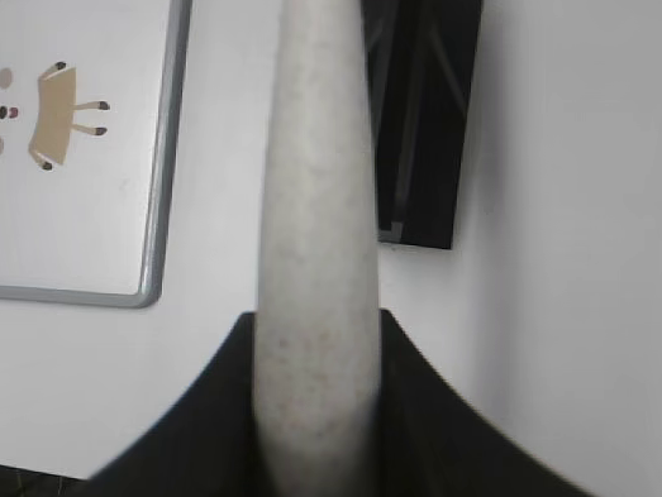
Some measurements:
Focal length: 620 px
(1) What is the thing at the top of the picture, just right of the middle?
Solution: It is a black rectangular object with grey strips on it, partly hidden and cut off by the top edge.
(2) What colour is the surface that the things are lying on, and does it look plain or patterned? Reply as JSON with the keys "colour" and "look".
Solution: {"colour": "white", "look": "plain"}
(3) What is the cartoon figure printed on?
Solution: A white panel with a grey rim
(4) the point at 415,309 or the point seen at 317,228 nearer to camera
Solution: the point seen at 317,228
